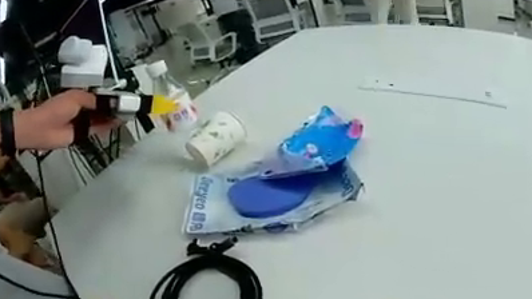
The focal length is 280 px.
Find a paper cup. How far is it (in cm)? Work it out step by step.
Location: (215, 140)
Endpoints: (204, 125), (228, 152)
Size in the image = sqrt((228 - 204)^2 + (152 - 125)^2) = 36 px
Actual size ≈ 5.6 cm
Distance from the camera = focal length * actual size / size in the image = 280 * 5.6 / 36 = 43.6 cm
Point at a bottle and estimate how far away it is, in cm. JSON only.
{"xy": [182, 118], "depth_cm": 42.5}
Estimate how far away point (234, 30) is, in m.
2.994
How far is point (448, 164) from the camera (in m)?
0.273
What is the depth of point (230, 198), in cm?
35.5
